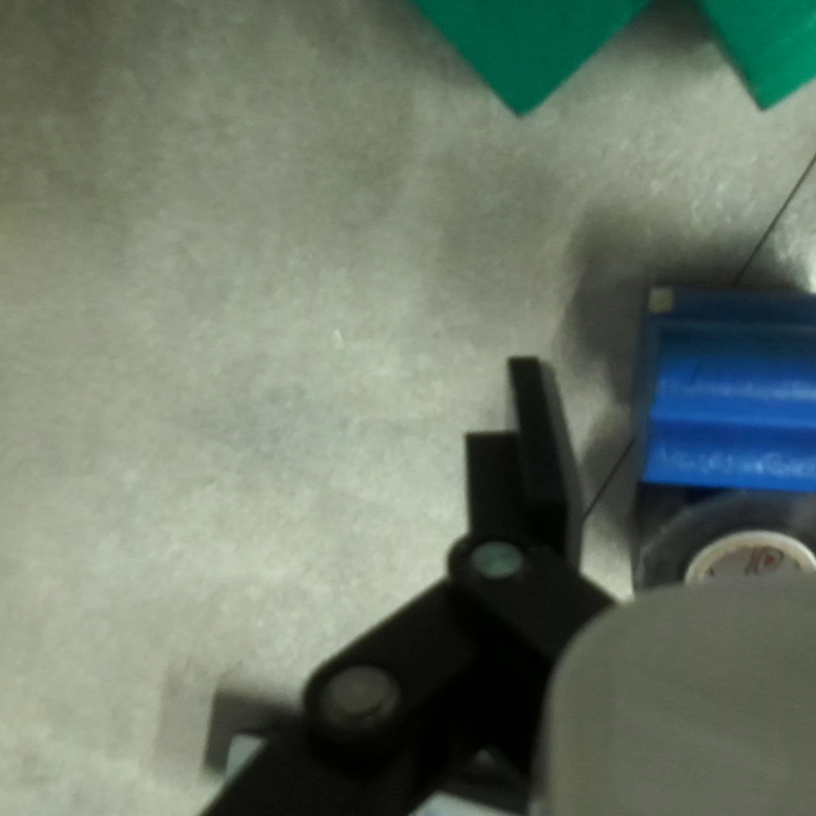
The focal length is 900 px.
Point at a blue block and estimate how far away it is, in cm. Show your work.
Pixel: (747, 374)
Endpoints: (741, 488), (751, 292)
Size in the image = sqrt((751 - 741)^2 + (488 - 292)^2) = 196 px
Physical size: about 4.2 cm
Depth = focal length * physical size / size in the image = 900 * 4.2 / 196 = 19.3 cm
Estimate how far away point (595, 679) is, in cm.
7.5
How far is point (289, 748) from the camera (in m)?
0.094
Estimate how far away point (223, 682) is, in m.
0.286
